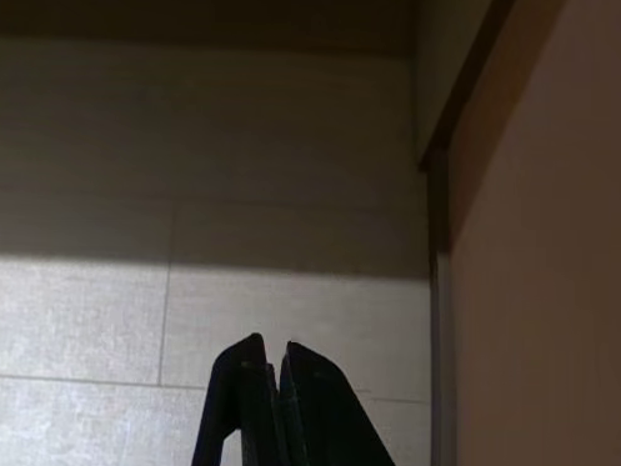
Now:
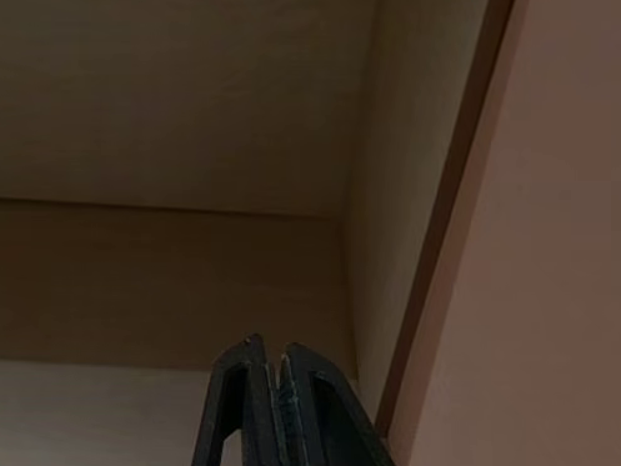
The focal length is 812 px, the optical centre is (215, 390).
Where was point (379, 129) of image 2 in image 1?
out of view
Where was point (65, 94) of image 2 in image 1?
out of view
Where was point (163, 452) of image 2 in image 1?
[172, 164]
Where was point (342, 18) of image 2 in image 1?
out of view
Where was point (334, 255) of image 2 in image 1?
out of view
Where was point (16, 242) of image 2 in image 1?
out of view
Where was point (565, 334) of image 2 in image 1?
out of view
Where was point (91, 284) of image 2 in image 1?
out of view
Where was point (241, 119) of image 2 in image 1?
out of view
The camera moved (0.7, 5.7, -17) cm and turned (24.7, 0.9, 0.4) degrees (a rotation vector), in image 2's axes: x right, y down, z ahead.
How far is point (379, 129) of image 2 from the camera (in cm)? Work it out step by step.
Same point in image 1: out of view, so can't triangulate
Depth by eye: about 103.0 cm
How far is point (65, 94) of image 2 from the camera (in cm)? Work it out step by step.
Same point in image 1: out of view, so can't triangulate
Depth by eye: about 122.8 cm
